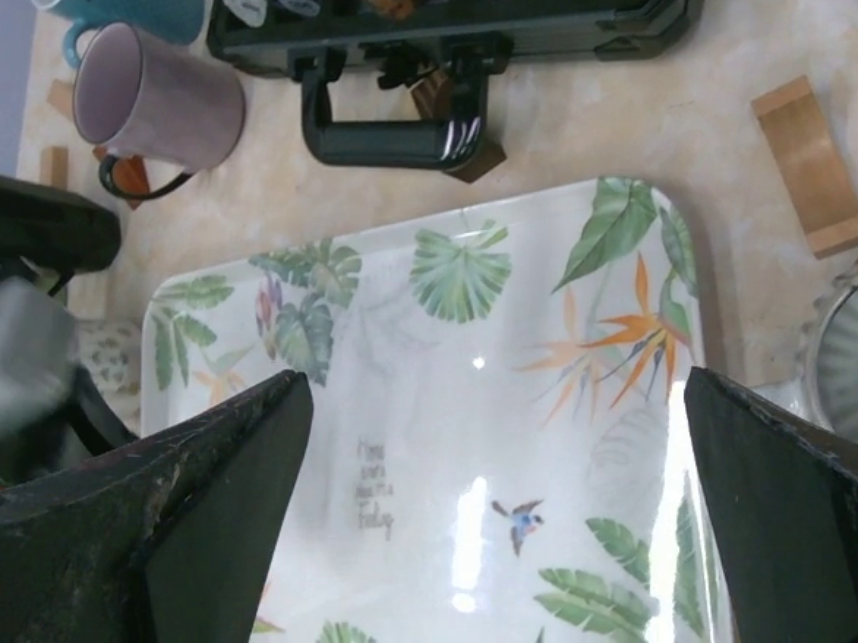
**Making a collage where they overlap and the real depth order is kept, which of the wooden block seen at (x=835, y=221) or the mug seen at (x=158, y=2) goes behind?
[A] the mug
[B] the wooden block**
[A] the mug

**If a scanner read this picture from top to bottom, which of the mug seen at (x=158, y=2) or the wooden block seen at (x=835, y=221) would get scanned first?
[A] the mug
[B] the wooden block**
[A] the mug

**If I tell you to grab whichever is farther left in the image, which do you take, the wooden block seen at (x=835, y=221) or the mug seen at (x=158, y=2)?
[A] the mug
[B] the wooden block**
[A] the mug

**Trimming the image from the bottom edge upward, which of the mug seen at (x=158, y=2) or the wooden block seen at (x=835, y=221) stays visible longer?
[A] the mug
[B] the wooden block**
[A] the mug

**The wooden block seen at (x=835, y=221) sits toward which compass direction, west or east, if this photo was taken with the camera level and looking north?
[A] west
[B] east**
[B] east

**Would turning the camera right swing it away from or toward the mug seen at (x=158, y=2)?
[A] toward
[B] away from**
[B] away from

